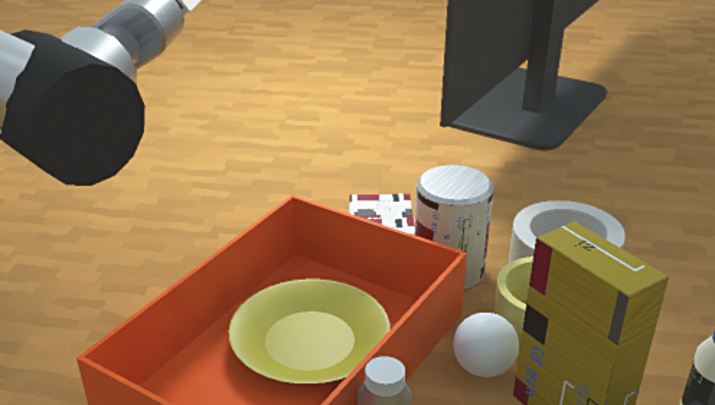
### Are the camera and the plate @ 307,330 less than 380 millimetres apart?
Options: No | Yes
No

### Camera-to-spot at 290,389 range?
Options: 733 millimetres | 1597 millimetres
733 millimetres

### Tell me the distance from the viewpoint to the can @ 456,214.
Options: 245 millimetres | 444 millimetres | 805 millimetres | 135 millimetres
805 millimetres

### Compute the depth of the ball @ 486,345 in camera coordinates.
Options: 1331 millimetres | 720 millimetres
720 millimetres

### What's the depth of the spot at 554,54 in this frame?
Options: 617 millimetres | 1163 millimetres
1163 millimetres

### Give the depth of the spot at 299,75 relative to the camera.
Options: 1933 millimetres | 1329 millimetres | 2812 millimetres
1329 millimetres

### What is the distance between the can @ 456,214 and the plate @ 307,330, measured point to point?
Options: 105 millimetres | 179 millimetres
179 millimetres

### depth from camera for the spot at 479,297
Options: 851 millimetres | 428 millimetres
851 millimetres

